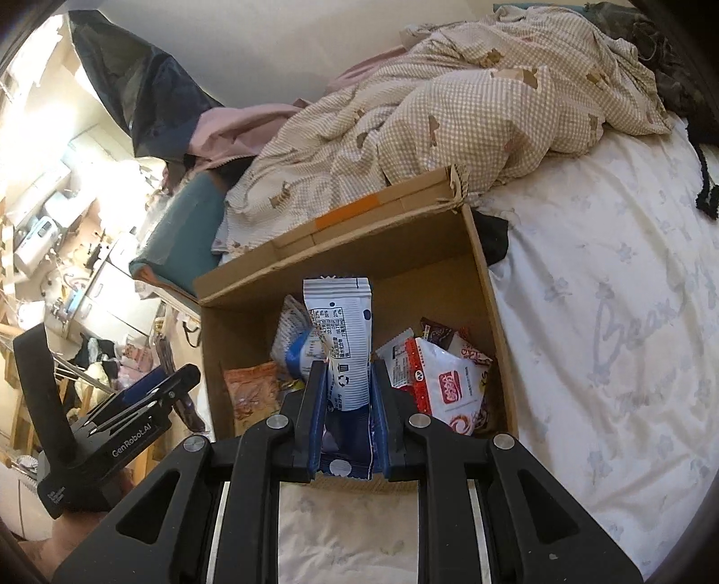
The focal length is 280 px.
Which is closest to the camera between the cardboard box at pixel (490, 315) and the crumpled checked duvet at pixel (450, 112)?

the cardboard box

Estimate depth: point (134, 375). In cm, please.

165.8 cm

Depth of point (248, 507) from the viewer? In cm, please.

4.5 cm

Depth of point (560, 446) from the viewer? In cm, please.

15.3 cm

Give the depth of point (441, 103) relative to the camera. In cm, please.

30.0 cm

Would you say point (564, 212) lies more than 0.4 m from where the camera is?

no

